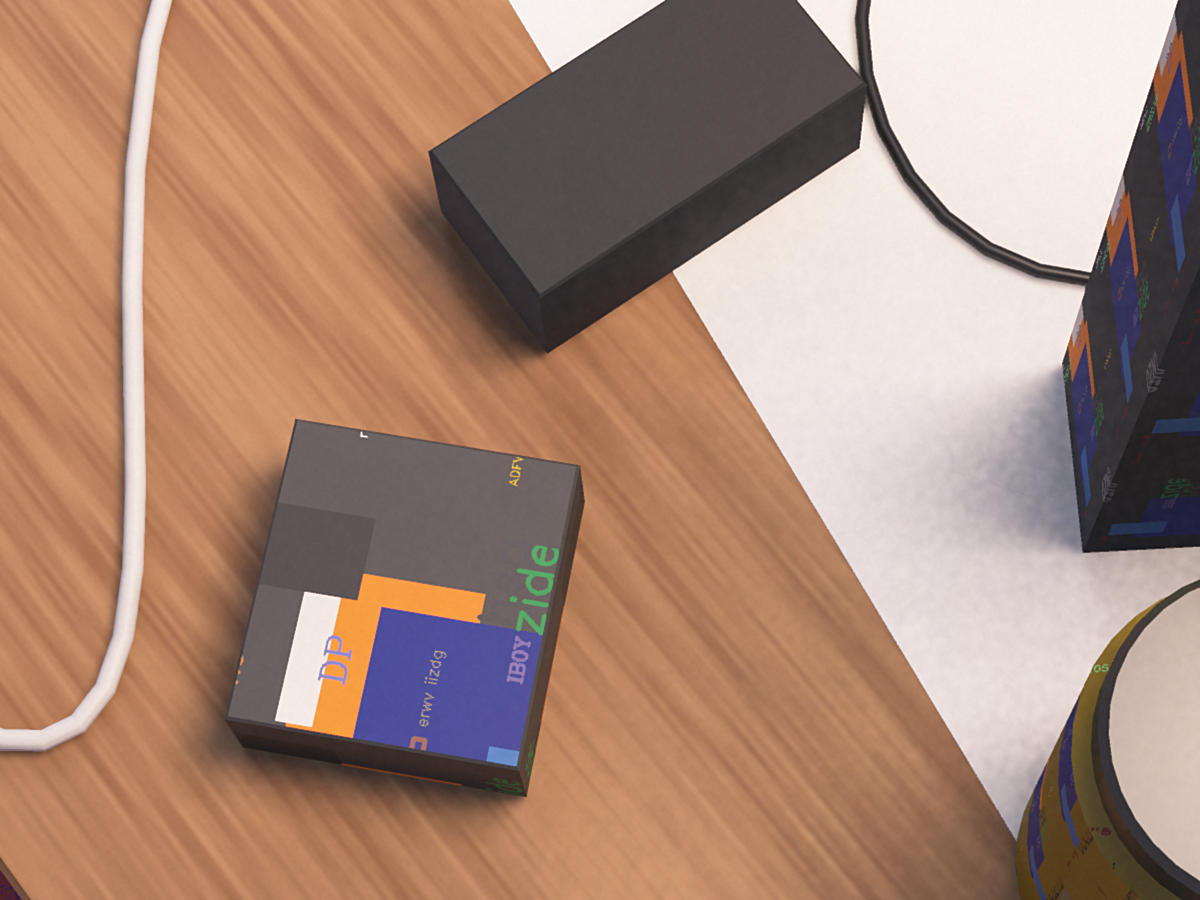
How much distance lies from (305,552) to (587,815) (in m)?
0.10

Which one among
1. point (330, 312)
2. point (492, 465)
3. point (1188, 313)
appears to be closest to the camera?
point (1188, 313)

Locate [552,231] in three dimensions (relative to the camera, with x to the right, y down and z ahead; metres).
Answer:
(-0.012, -0.056, 0.719)

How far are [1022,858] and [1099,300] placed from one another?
13.5 cm

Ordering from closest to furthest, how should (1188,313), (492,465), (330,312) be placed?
1. (1188,313)
2. (492,465)
3. (330,312)

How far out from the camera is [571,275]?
715 mm

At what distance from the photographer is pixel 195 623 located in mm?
729

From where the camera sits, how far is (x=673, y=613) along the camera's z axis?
0.73 meters

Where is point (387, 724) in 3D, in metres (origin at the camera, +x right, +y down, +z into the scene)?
(-0.052, 0.067, 0.687)

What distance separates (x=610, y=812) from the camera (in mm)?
709

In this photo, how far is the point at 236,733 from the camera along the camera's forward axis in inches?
27.66

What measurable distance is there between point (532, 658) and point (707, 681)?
0.173 feet

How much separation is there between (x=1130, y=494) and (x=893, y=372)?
8.7 cm

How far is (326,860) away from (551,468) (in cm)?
11.3

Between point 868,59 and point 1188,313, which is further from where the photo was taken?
point 868,59

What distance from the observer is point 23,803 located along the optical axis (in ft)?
2.35

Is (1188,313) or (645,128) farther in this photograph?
(645,128)

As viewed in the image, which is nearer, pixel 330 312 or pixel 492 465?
pixel 492 465

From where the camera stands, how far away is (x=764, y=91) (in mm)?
730

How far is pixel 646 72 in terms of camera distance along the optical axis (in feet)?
2.41

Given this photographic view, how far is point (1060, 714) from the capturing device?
0.71 meters

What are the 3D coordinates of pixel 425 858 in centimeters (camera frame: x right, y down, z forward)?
(-4.4, 10.2, 70.7)
